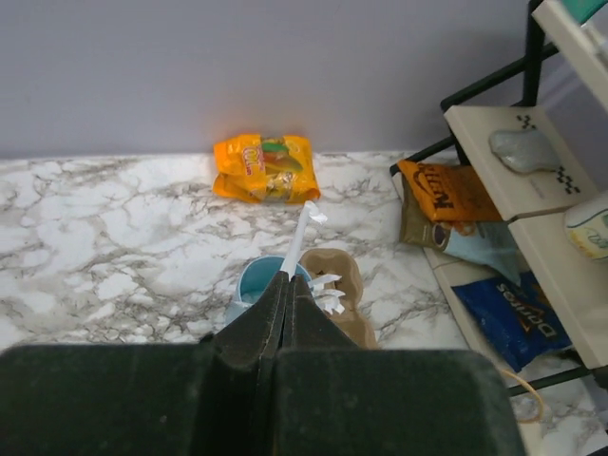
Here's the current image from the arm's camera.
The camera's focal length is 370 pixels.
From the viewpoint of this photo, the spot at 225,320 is 608 millimetres away.
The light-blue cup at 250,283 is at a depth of 544 millimetres.
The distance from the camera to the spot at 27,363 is 33 millimetres.
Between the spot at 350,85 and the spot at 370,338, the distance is 454 millimetres.
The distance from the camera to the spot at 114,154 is 689 millimetres.
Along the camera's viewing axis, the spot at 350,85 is 693 millimetres out.
